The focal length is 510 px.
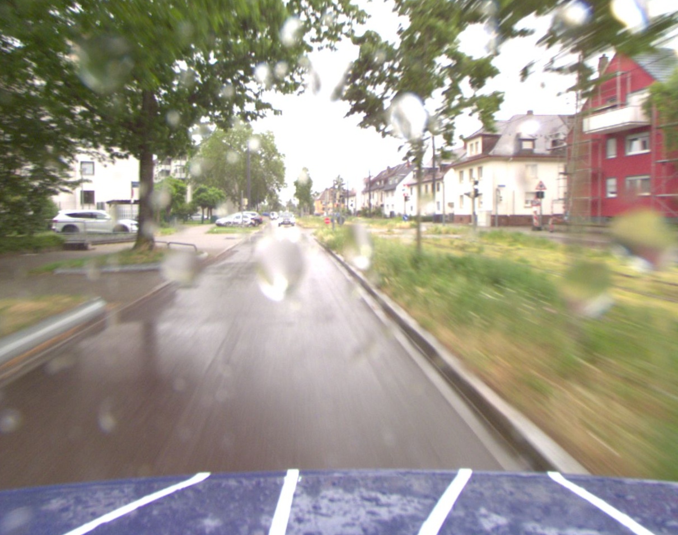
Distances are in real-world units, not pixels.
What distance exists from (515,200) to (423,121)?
4237cm

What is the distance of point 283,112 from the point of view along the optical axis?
18811 millimetres

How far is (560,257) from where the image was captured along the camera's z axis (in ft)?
62.4

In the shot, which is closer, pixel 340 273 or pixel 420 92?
pixel 420 92

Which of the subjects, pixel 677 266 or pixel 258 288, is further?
pixel 677 266

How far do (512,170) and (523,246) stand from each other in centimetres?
2932

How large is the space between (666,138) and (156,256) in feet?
87.8

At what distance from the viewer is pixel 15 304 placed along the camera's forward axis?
25.2 feet

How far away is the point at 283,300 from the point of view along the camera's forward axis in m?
9.80

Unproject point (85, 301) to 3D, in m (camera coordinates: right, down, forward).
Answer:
(-4.84, 0.65, 9.34)

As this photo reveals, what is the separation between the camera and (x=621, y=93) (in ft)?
114

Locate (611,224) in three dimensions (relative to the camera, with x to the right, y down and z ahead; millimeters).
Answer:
(18400, -3165, 36848)

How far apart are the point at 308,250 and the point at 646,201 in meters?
24.1

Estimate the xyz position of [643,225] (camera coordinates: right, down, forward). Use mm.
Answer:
(17684, -2619, 31767)

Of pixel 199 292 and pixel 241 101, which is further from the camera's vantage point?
pixel 241 101

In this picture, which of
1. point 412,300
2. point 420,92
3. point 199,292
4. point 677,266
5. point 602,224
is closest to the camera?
point 412,300

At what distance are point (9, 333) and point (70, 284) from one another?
5.89 metres

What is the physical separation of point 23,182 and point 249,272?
9.35 metres

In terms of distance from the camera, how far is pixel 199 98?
15629 mm

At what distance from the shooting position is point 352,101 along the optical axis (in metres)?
11.3

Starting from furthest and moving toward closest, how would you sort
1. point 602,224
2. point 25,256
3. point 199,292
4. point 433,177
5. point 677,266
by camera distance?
point 433,177 → point 602,224 → point 25,256 → point 677,266 → point 199,292

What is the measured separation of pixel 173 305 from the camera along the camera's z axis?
31.0ft

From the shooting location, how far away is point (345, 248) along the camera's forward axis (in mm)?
18780
